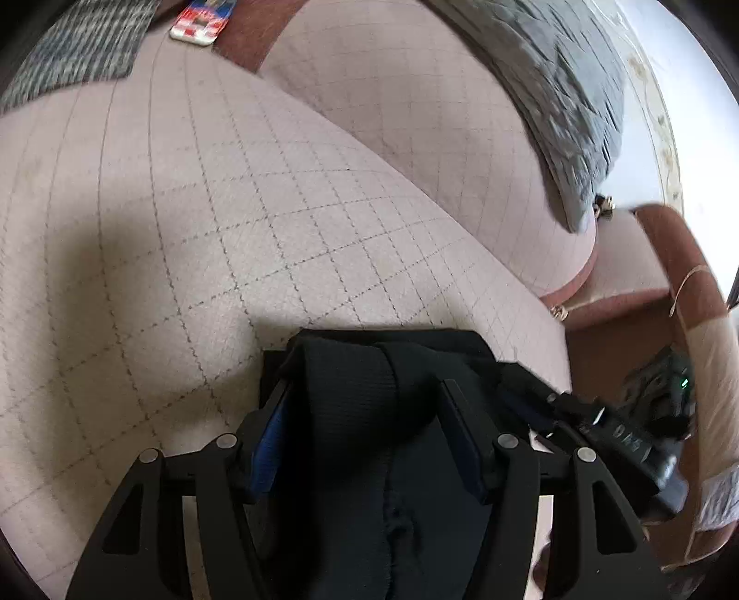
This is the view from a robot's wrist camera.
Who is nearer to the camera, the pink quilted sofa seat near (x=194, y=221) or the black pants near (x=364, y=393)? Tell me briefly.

The black pants, by the look of it.

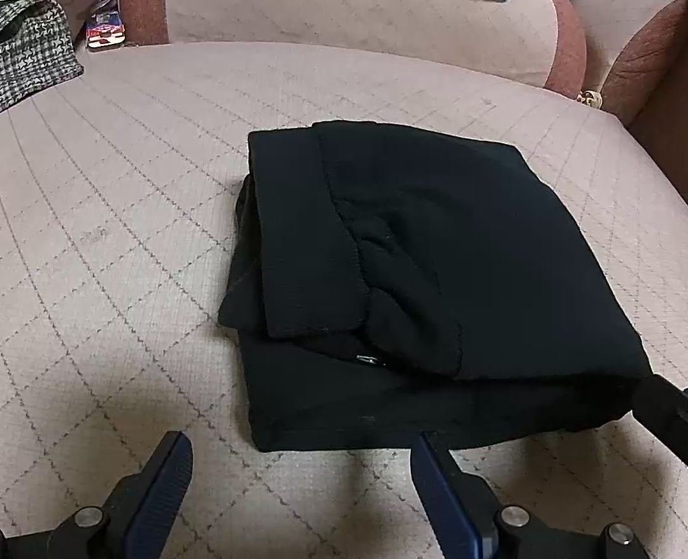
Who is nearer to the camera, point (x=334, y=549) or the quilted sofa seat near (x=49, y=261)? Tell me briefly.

Point (x=334, y=549), by the look of it.

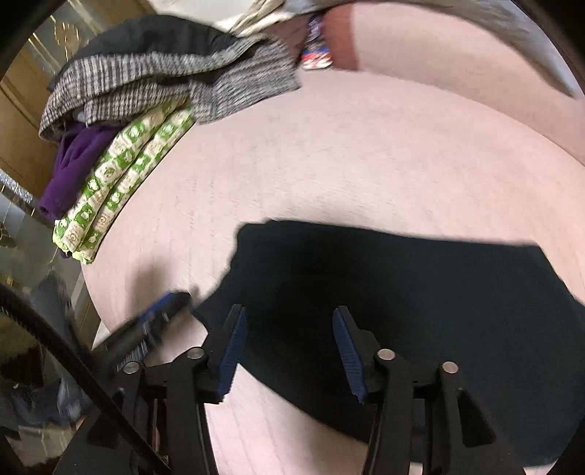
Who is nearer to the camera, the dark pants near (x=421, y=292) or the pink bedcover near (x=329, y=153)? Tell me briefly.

The dark pants, by the look of it.

